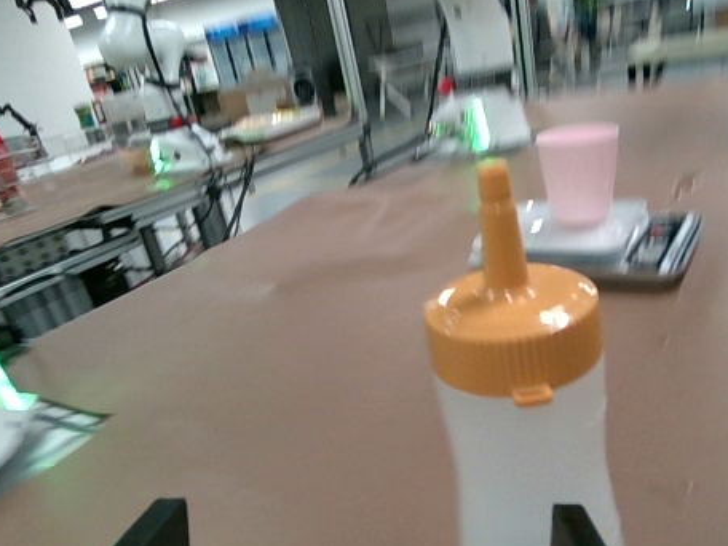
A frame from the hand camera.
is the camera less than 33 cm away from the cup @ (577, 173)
No.
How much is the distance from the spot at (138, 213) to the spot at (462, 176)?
Around 84.4 cm.
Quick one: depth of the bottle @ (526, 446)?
Around 17.6 cm.
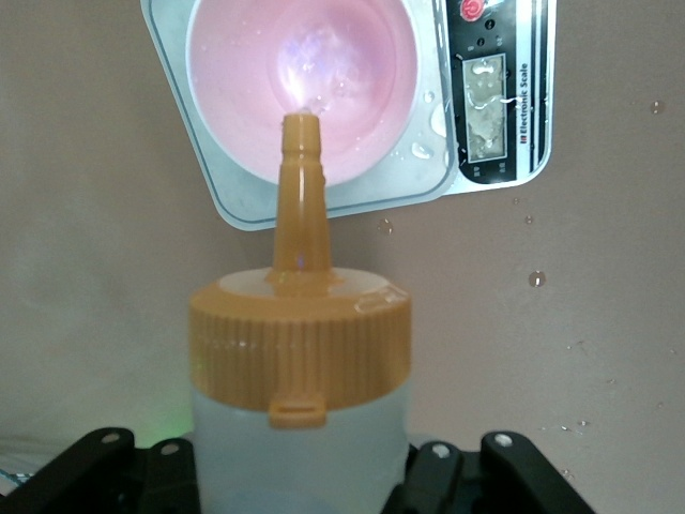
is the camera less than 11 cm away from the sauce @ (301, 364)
Yes.
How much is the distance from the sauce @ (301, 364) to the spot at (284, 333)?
Around 0.6 cm.
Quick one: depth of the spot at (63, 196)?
Around 30.5 cm.
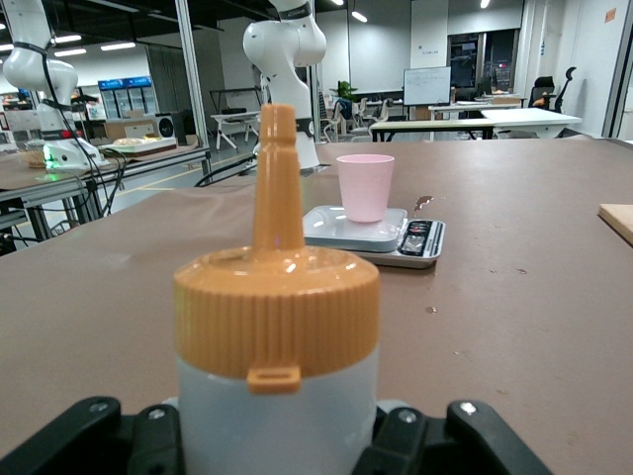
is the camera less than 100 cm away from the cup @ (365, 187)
Yes.
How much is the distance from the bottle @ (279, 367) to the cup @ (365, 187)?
Around 43.1 cm.
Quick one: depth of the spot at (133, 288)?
Around 45.7 cm.
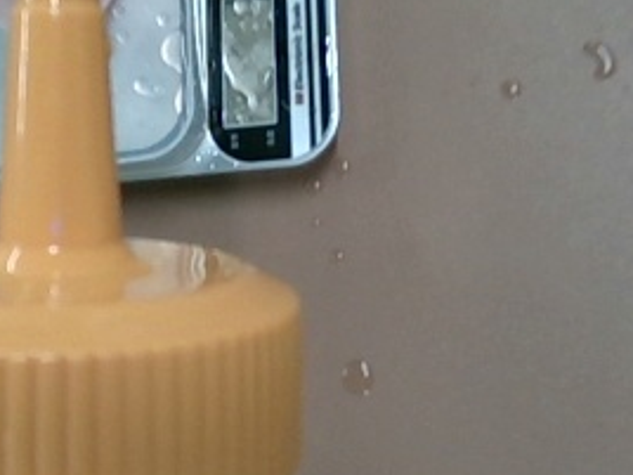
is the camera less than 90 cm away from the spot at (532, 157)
Yes.
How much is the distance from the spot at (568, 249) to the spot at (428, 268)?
Around 4.9 cm.
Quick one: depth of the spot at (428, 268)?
Around 35.7 cm.
